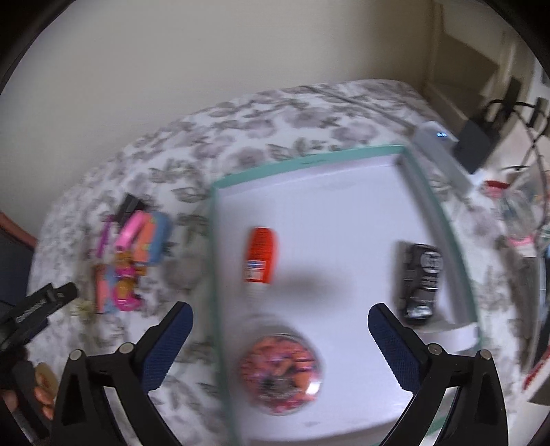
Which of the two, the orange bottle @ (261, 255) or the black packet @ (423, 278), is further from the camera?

Of the orange bottle @ (261, 255) and the black packet @ (423, 278), the one with the larger depth is the orange bottle.

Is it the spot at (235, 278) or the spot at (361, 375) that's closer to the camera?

In the depth comparison of the spot at (235, 278) and the spot at (361, 375), the closer one is the spot at (361, 375).

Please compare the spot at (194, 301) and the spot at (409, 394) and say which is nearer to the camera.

Of the spot at (194, 301) and the spot at (409, 394), the one in front from the camera's view is the spot at (409, 394).

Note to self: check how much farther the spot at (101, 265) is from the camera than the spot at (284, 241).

Relative to the spot at (284, 241), the spot at (101, 265) is further back by 4.1 centimeters.

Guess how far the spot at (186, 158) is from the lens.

The spot at (186, 158) appears at a camera distance of 30.2 centimeters.

